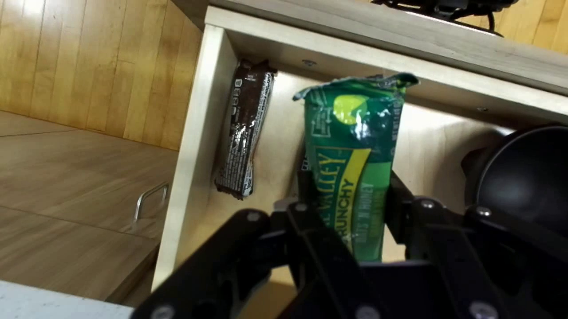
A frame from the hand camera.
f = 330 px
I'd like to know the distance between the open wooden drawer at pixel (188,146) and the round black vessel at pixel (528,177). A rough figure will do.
The open wooden drawer at pixel (188,146) and the round black vessel at pixel (528,177) are 30cm apart.
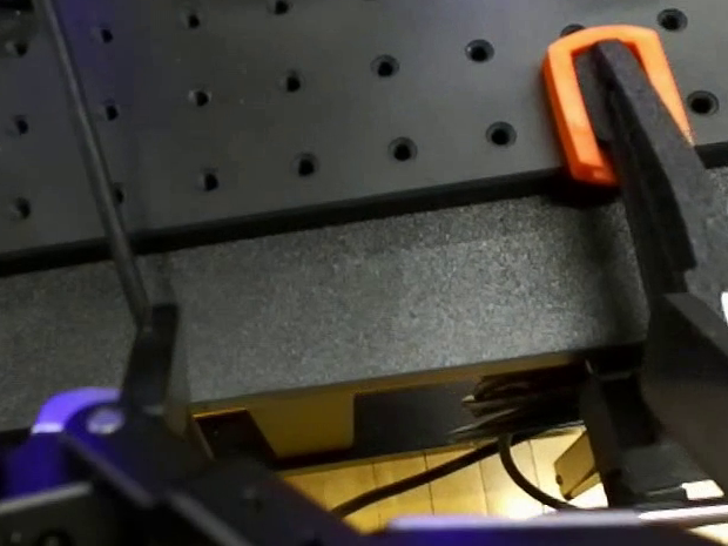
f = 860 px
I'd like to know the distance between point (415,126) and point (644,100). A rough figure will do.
Point (415,126) and point (644,100) are 5cm apart.
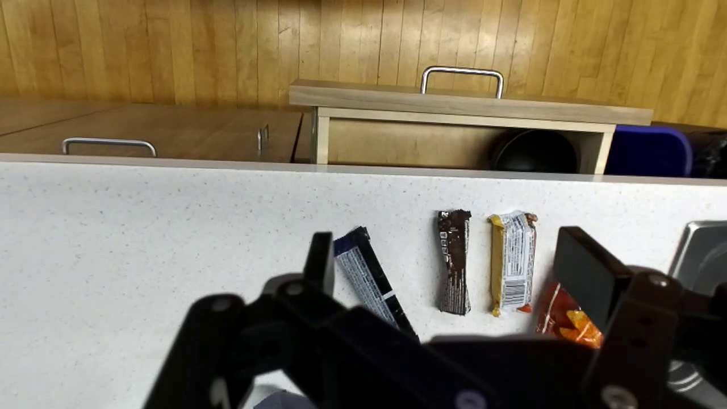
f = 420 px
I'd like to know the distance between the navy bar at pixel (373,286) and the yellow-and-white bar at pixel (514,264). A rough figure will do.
The navy bar at pixel (373,286) and the yellow-and-white bar at pixel (514,264) are 16cm apart.
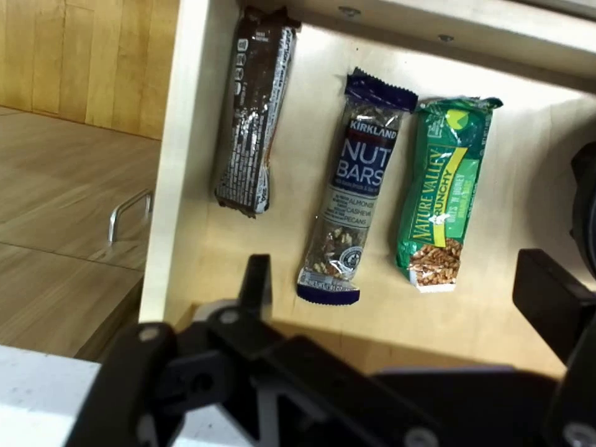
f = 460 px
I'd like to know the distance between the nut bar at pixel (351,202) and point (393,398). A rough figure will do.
The nut bar at pixel (351,202) and point (393,398) are 23cm apart.
